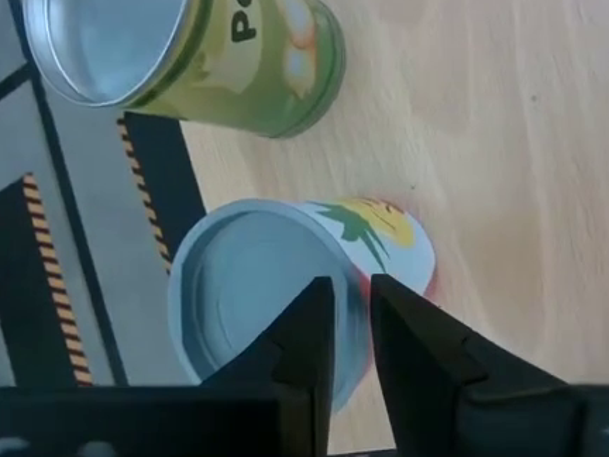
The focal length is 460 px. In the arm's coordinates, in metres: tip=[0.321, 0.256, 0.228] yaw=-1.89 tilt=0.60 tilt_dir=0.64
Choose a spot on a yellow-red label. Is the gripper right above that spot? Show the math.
Yellow-red label: at (406, 247)
Spot straight below the gripper: (405, 273)
Error right in the image ≈ -0.003 m
Error up in the image ≈ 0.008 m
Image right, in the arm's axes = (cos(yaw), sin(yaw)) = (cos(-1.89), sin(-1.89)) = (-0.314, -0.949)
Image up, in the arm's axes = (-sin(yaw), cos(yaw)) = (0.949, -0.314)
Move = error right × image right + error up × image up = -0.003 × (-0.314, -0.949) + 0.008 × (0.949, -0.314) = (0.009, 0.000) m
Target = tip + move = (0.321, 0.256) + (0.009, 0.000) = (0.330, 0.256) m
Length of the move = √(0.009² + 0.000²) = 0.009 m
Lined up (within 0.02 m)? 0.009 < 0.02, so yes
